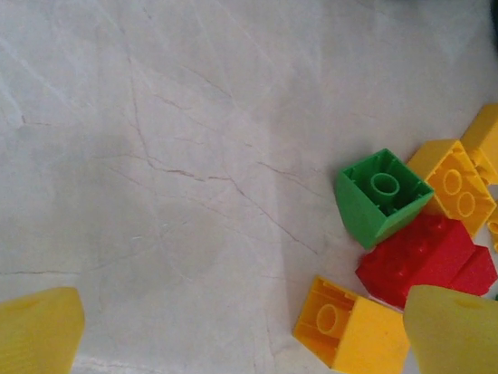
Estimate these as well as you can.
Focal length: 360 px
If you subtract the horizontal image position of the yellow lego at [355, 333] from that of the yellow brick at [441, 161], measured from the left edge, is the result positive? yes
When the wrist drifts left in the image from above the yellow lego at [355, 333], is it going toward or away from the yellow brick at [441, 161]? away from
A card covers exactly one half of the image, left or right. Which half must it be if the green lego at [381, 195] is showing? left
